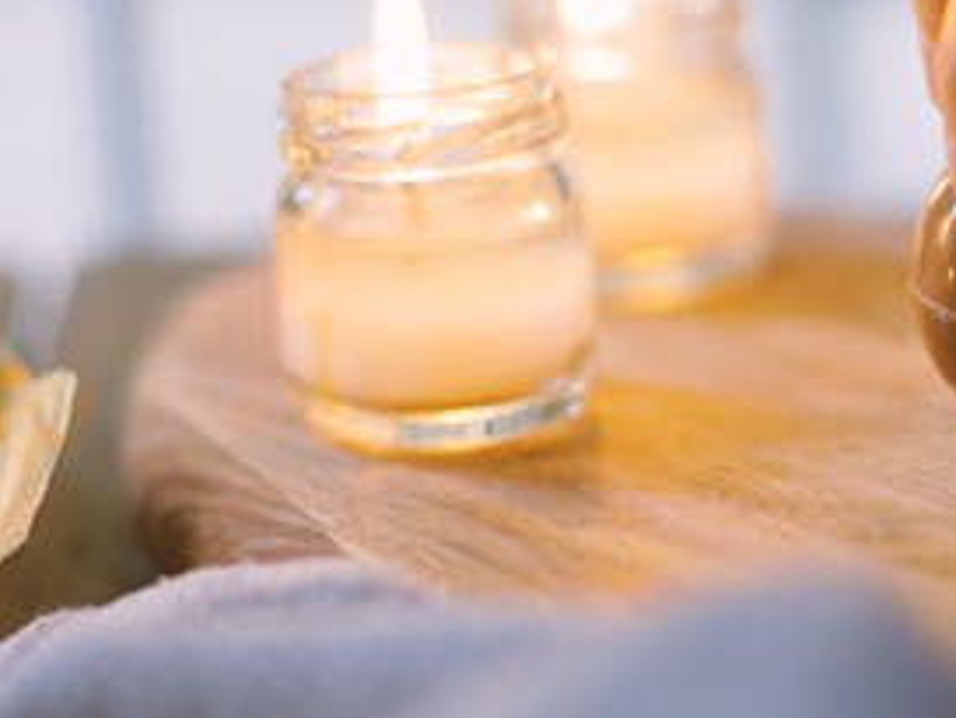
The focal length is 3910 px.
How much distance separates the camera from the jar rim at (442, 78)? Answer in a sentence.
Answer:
The image puts the jar rim at (442, 78) at a depth of 55.8 cm.
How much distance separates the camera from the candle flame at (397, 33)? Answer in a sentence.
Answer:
From the viewpoint of this photo, the candle flame at (397, 33) is 55.6 cm away.
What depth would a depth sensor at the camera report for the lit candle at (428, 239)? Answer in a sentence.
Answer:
The distance between the camera and the lit candle at (428, 239) comes out to 53.8 cm.
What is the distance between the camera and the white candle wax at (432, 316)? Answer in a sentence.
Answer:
The camera sees the white candle wax at (432, 316) at a depth of 53.7 cm.
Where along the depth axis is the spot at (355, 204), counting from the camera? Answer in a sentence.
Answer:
The spot at (355, 204) is at a depth of 54.3 cm.
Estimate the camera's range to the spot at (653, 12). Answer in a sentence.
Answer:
Along the camera's viewing axis, the spot at (653, 12) is 63.4 cm out.
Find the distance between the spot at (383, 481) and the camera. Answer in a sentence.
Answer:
The estimated depth of the spot at (383, 481) from the camera is 52.1 cm.
